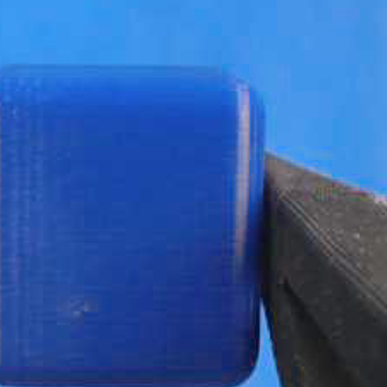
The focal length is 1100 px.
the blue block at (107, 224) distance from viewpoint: 136 mm
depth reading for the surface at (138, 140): 135 mm
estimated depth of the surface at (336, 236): 121 mm
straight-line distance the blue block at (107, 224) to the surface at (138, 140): 11 mm
